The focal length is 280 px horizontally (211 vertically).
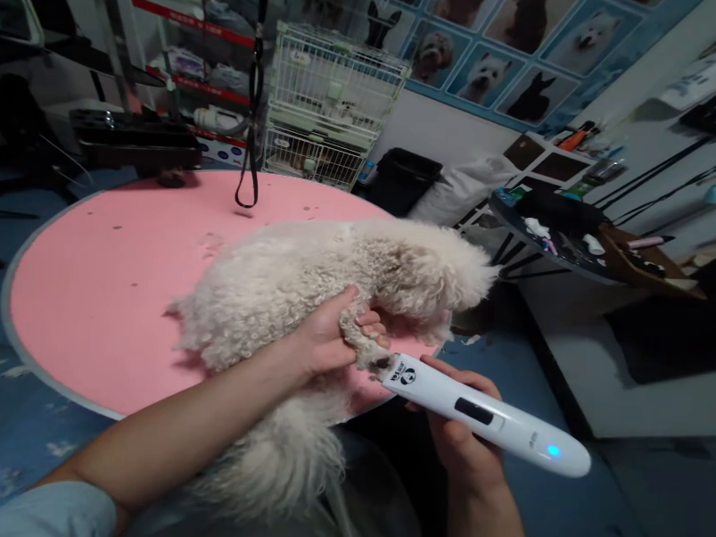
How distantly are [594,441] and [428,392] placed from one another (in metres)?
1.86

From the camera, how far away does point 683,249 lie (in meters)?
1.15

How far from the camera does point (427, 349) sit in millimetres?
479

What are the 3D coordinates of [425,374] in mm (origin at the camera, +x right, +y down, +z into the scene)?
(62, 129, 266)

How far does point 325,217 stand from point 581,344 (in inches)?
61.43

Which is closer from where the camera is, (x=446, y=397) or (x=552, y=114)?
(x=446, y=397)

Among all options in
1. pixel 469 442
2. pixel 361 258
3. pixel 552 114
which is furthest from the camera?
pixel 552 114

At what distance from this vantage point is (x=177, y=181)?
584 millimetres

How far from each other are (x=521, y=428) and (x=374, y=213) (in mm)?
637

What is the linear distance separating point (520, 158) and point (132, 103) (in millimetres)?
2006

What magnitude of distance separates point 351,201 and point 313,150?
4.101 ft

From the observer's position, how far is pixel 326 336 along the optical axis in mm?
284

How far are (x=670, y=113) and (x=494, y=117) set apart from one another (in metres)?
0.80

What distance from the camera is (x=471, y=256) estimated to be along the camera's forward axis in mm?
390

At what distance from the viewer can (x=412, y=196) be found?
1983mm

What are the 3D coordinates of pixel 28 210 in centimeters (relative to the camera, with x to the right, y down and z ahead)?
(-172.7, -40.6, 140.3)

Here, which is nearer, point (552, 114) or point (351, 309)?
point (351, 309)

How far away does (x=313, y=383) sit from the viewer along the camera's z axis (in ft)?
1.20

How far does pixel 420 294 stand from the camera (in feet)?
1.25

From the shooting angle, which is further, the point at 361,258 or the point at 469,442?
the point at 361,258

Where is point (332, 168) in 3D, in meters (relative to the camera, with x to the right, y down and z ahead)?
(-0.187, -0.979, 2.008)

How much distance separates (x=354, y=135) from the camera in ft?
5.19

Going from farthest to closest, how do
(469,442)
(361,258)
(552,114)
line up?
(552,114) > (361,258) > (469,442)
